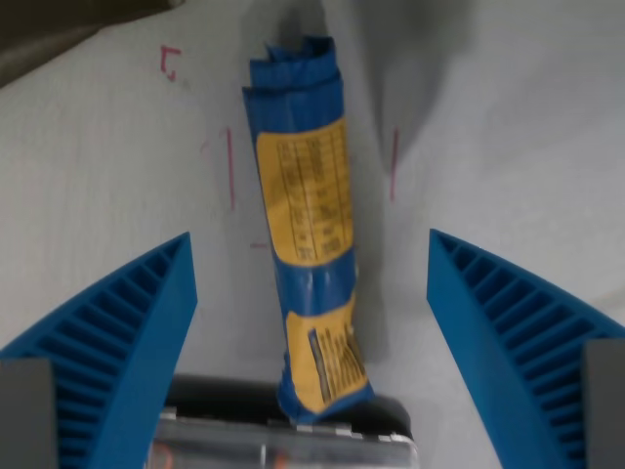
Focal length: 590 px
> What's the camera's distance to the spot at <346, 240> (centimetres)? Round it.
22
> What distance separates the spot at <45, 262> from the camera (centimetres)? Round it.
25
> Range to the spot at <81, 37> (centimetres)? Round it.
21
